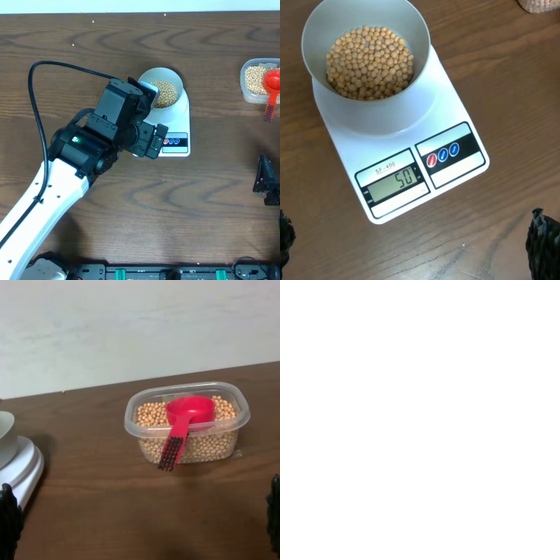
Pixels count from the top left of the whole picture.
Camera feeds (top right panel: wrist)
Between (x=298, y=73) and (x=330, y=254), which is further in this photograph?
(x=298, y=73)

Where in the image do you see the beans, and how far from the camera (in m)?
(368, 63), 0.268 m

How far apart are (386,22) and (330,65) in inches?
3.08

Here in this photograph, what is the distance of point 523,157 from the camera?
0.319m

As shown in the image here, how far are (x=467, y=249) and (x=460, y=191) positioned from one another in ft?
0.217

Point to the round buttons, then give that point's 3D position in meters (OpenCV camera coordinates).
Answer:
[442,155], at (0.026, 0.018, 0.289)

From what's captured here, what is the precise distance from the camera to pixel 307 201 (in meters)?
0.280

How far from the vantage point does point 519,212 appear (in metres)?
0.305

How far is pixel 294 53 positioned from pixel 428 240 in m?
0.281

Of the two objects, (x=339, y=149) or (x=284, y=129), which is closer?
(x=339, y=149)

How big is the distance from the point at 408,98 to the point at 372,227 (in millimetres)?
150

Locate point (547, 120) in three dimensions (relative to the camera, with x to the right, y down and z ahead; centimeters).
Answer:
(16.6, -2.6, 33.2)

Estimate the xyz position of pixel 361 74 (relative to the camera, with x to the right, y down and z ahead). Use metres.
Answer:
(-0.061, -0.068, 0.261)

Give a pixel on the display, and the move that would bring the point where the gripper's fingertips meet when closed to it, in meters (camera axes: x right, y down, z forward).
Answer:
(397, 179), offset (-0.021, 0.009, 0.182)

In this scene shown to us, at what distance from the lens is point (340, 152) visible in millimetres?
272

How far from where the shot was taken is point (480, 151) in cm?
29.6

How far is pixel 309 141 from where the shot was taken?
293mm

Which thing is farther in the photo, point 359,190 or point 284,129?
point 284,129

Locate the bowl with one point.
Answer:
[421, 78]

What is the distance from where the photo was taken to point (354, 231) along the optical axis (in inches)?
10.99

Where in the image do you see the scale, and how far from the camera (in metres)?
(347, 136), 0.275 metres

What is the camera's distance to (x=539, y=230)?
0.095m
